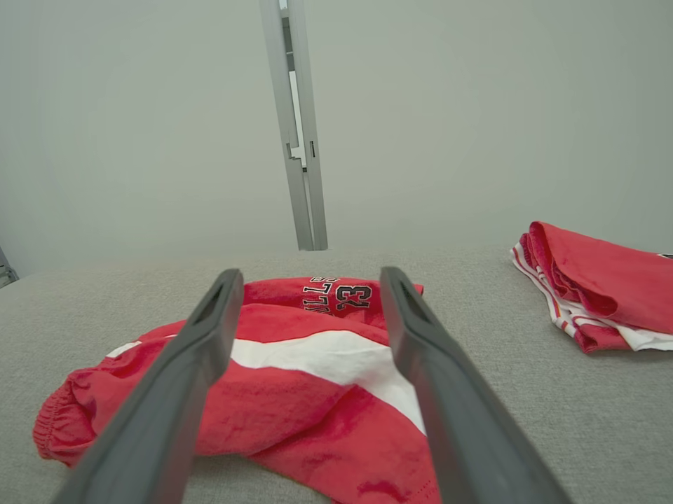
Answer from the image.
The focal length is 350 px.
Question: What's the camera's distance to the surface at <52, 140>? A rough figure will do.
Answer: about 819 mm

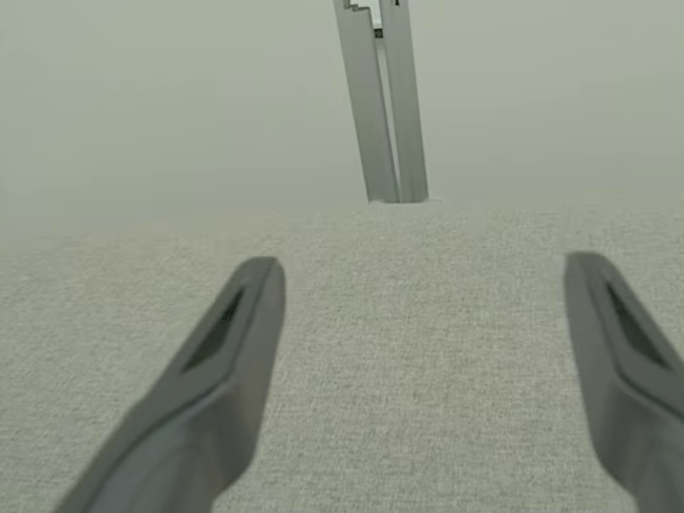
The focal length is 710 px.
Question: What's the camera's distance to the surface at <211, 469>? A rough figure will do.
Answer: about 85 mm

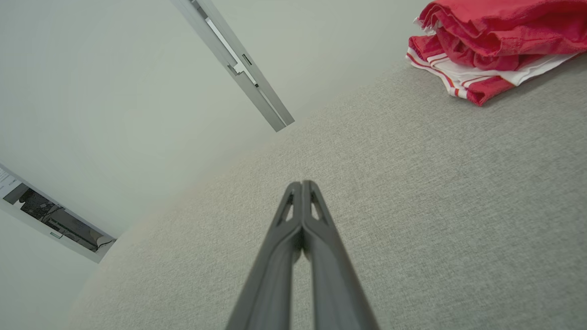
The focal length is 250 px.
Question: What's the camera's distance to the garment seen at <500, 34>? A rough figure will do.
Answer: about 204 mm

